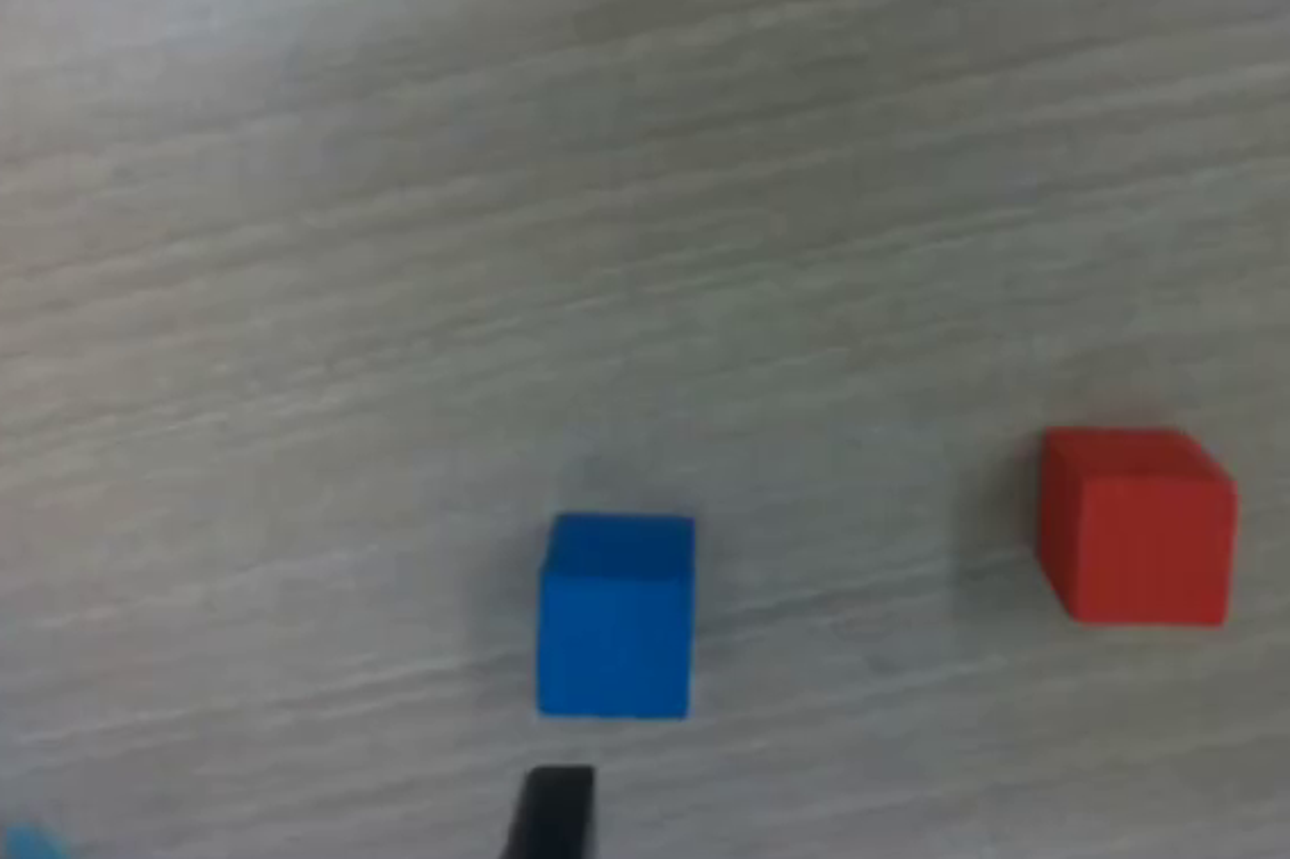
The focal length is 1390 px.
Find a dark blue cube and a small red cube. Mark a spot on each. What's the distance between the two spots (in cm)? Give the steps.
Dark blue cube: at (614, 632), depth ≈ 22.8 cm
Small red cube: at (1136, 506), depth ≈ 22.4 cm
Difference across the image ≈ 8.6 cm
Depth difference = 22.8 - 22.4 = 0.4 cm
Straight-line distance = √(difference across the image² + depth difference²) = √(8.6² + 0.4²) = 8.6 cm
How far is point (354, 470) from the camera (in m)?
0.248
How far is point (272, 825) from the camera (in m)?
0.265
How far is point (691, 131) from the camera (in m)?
0.235
